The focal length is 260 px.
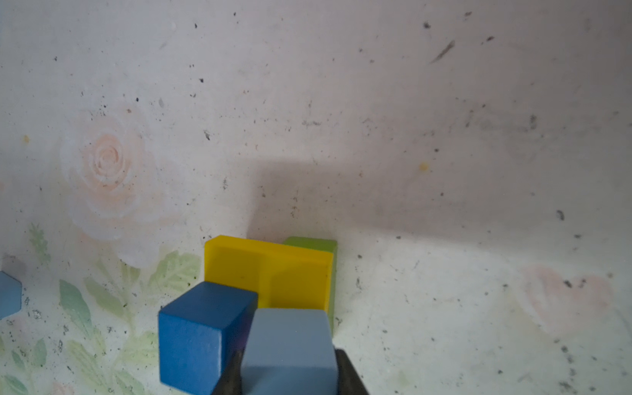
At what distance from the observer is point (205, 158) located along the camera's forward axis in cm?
16.1

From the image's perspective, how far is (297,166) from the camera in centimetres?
15.1

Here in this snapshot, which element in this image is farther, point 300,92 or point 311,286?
point 300,92

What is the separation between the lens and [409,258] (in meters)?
0.144

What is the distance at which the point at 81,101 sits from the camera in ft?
0.579

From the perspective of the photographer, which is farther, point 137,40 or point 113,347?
point 113,347

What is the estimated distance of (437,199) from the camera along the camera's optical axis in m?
0.139

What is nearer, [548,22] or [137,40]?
[548,22]

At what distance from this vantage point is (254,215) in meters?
0.158

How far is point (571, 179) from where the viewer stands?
0.421ft

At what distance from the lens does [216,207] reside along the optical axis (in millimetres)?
163

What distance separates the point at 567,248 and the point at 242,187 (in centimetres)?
16.7

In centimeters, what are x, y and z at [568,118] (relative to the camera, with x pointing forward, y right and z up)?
(12.7, 10.8, 3.2)

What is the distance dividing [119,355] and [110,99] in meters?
0.192

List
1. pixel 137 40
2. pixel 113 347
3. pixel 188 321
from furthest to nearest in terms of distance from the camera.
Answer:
pixel 113 347 > pixel 137 40 > pixel 188 321

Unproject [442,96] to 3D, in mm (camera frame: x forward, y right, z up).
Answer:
(135, 60, 45)

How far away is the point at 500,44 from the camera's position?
129mm

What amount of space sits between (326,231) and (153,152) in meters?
0.128

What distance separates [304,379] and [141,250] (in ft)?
0.541

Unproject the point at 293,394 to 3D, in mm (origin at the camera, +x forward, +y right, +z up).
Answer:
(74, -7, -56)

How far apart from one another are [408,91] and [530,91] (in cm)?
5.0

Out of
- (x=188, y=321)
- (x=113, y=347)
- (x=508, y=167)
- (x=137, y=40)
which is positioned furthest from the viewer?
(x=113, y=347)

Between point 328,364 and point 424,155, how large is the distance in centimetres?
10.4
